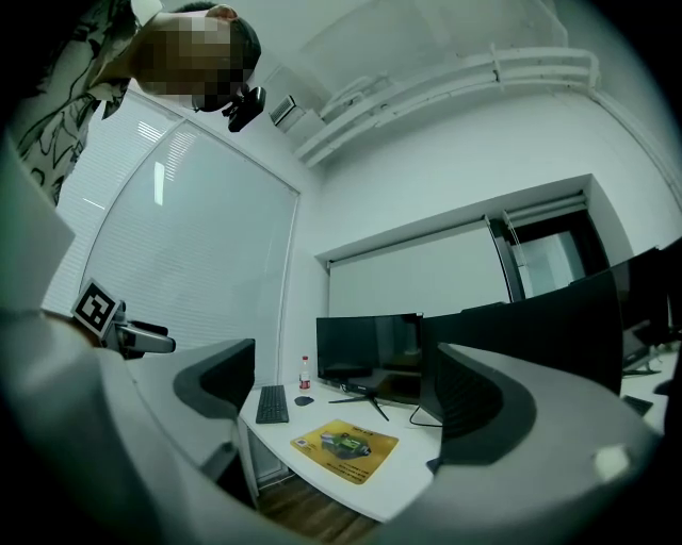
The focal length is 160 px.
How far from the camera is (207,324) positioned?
2.277ft

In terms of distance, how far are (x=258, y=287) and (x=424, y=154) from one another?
156.9 centimetres

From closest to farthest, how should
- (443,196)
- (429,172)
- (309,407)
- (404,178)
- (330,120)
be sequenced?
(309,407)
(443,196)
(429,172)
(404,178)
(330,120)

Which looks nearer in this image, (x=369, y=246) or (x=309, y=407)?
(x=309, y=407)

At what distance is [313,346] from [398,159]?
1.70 metres

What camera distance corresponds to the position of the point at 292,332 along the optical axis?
1.08 metres

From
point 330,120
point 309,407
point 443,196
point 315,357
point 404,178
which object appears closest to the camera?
point 309,407

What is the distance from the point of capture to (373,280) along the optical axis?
3.829 feet

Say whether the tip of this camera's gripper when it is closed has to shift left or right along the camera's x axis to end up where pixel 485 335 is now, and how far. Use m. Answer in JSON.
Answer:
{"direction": "right", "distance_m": 0.311}

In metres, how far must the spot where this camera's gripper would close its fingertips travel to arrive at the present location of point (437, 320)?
0.46

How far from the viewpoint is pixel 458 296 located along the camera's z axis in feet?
2.59

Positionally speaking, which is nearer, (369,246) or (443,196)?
(443,196)

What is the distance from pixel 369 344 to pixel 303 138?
2.02 m

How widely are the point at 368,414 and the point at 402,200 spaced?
125.6 centimetres

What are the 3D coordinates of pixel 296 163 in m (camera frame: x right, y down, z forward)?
(-0.455, -1.096, 1.480)

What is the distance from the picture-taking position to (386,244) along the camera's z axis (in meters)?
1.17

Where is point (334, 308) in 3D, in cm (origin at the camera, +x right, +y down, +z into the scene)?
(-5.3, 33.1, 131.4)

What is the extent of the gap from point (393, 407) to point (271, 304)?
938mm

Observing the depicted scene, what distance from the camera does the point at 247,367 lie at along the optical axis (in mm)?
91

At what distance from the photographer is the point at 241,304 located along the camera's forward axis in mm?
876

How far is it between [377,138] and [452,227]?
1.29 meters

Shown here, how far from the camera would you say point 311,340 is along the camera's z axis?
118.8cm

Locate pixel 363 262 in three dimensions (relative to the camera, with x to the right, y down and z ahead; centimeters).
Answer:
(18.6, -4.7, 126.6)

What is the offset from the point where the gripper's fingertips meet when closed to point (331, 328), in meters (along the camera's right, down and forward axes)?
(-0.040, 0.280, 0.753)

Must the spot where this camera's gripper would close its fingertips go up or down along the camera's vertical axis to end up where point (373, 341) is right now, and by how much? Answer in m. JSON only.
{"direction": "down", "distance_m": 0.283}

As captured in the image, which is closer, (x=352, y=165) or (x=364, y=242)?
(x=364, y=242)

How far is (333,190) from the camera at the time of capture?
1605 millimetres
